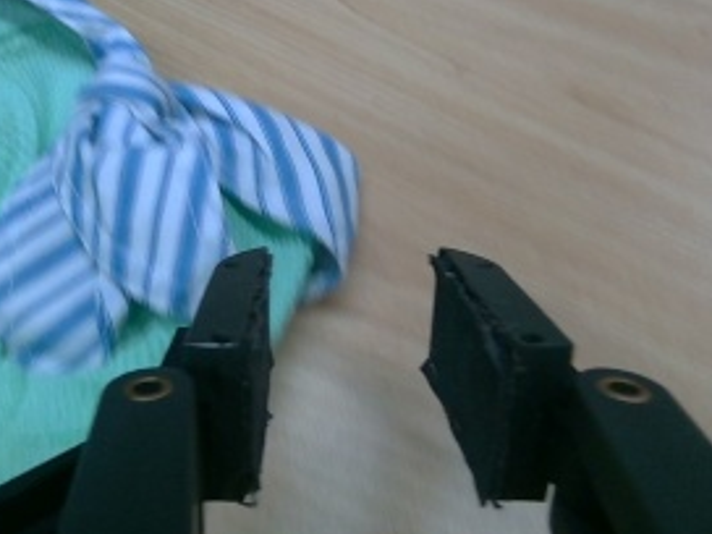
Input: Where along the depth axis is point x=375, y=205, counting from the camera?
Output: 161 mm.
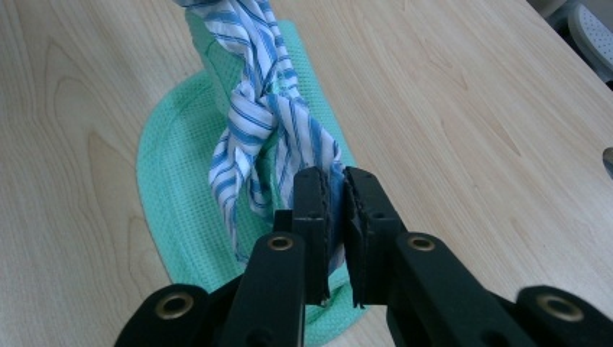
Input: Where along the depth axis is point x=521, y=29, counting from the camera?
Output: 341 mm.
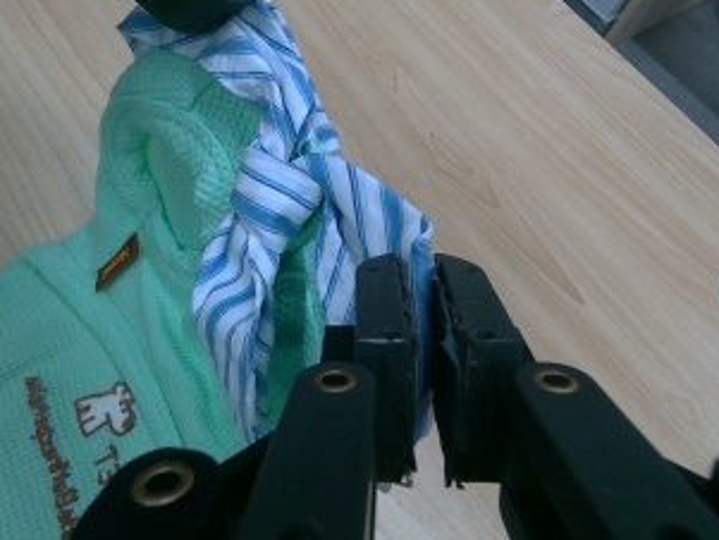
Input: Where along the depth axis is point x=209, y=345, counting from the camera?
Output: 98 mm.
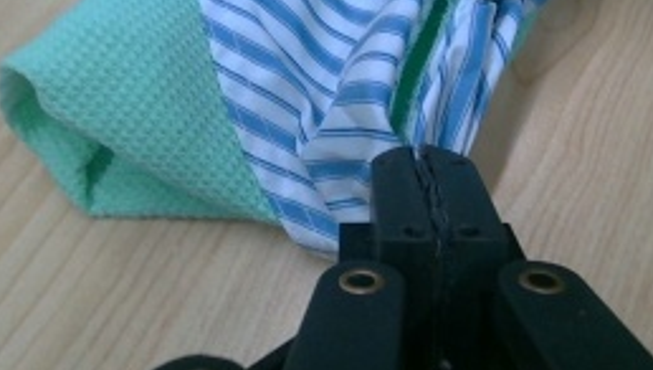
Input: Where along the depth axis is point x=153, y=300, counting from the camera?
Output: 142 mm.
